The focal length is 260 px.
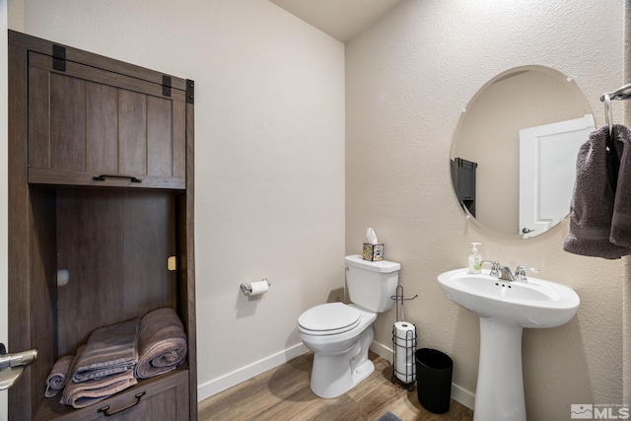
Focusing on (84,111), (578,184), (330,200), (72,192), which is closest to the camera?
(578,184)

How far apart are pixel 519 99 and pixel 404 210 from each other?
92cm

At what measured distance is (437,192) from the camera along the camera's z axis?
5.74 feet

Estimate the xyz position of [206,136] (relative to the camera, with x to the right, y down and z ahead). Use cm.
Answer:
(-69, -47, 165)

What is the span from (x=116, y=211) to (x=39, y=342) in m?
0.62

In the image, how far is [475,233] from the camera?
5.17 ft

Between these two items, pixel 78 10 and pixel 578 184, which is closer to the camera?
pixel 578 184

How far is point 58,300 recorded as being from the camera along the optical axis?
1.22 meters

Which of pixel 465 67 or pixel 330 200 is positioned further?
pixel 330 200

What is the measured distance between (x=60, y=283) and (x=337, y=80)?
7.77ft

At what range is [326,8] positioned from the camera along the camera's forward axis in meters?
1.96

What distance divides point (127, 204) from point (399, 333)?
6.07 feet

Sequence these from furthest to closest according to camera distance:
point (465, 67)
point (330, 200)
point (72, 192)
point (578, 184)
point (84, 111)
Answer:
point (330, 200)
point (465, 67)
point (72, 192)
point (84, 111)
point (578, 184)

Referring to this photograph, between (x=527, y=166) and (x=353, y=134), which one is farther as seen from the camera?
(x=353, y=134)

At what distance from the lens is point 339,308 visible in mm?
1892

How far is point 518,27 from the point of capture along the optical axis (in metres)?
1.40

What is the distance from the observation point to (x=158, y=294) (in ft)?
4.84

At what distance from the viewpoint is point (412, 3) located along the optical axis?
1867mm

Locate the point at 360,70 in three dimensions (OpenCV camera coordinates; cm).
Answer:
(39, -122, 226)

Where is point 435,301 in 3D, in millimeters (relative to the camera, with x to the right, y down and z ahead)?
(818, 619, 1767)

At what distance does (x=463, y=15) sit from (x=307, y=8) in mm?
1098

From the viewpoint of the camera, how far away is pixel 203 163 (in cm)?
164

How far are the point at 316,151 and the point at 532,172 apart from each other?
56.9 inches
